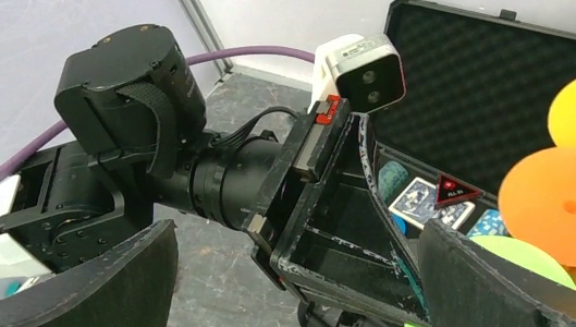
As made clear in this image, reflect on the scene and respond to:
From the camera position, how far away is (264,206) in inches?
9.15

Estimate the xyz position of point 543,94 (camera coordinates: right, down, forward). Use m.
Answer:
(0.298, -0.080, 0.537)

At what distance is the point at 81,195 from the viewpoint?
0.287m

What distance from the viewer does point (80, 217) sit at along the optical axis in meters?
0.282

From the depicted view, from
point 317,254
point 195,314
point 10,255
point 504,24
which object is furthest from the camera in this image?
point 195,314

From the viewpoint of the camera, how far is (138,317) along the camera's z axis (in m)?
0.112

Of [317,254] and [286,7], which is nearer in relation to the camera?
[317,254]

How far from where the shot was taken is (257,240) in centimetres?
22.9

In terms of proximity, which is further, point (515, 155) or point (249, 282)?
point (249, 282)

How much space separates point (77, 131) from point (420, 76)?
50.2 cm

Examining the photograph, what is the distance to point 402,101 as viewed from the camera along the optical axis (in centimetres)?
67.9

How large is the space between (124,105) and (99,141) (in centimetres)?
3.6

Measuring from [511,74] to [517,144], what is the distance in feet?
0.279

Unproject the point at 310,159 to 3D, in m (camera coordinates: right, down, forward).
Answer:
(0.012, -0.002, 0.246)

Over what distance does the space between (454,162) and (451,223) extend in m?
0.096

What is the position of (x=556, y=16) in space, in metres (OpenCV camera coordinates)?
(0.319, -0.173, 0.548)

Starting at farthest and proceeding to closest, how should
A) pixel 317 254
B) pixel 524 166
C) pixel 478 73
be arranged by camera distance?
pixel 478 73 > pixel 524 166 > pixel 317 254

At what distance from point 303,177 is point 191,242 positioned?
0.567 m

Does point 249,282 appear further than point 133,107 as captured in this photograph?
Yes

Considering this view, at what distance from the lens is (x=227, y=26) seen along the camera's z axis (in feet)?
3.314

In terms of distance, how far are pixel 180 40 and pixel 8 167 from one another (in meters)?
0.754

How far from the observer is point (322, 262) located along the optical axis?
0.770ft

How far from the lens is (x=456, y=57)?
60.8 cm
